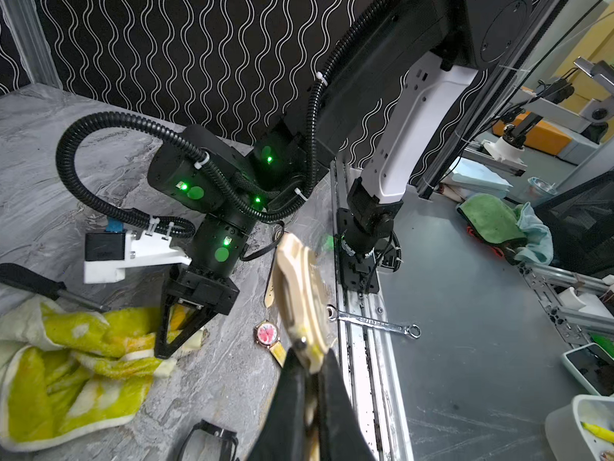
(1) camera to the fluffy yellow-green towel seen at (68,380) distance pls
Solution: 28.2 centimeters.
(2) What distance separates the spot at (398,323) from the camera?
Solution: 45.1 centimeters.
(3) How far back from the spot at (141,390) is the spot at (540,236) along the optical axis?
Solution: 35.9 centimeters.
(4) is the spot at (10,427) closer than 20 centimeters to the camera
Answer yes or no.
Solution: No.
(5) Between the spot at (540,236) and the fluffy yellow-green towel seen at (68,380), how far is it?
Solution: 94.6 centimeters.
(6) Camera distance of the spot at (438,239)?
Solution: 64.6 centimeters.
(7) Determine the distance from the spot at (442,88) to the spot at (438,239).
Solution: 43.4 centimeters.
